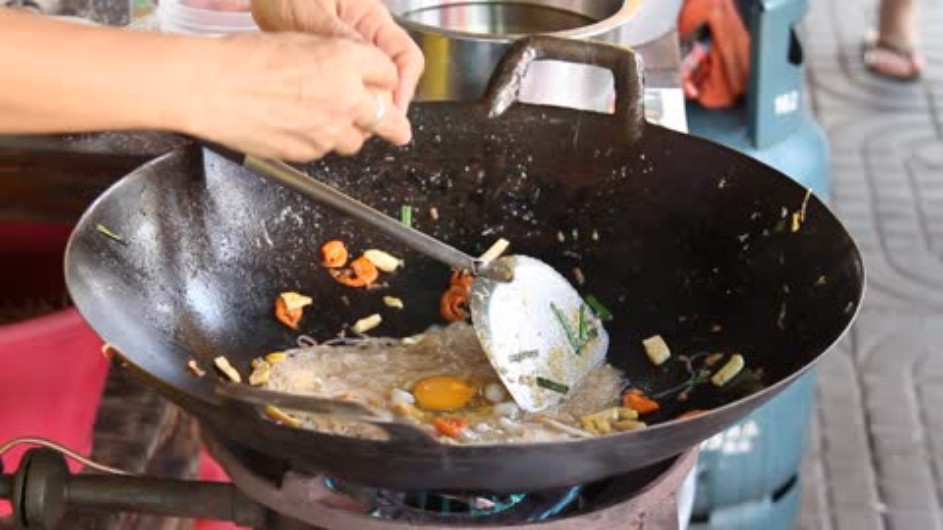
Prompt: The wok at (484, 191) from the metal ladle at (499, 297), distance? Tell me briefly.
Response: Looks like 0.12m.

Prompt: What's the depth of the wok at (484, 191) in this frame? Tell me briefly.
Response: Somewhere near 1.42m.

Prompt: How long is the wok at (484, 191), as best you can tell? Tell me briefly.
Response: Best guess, 0.53m.

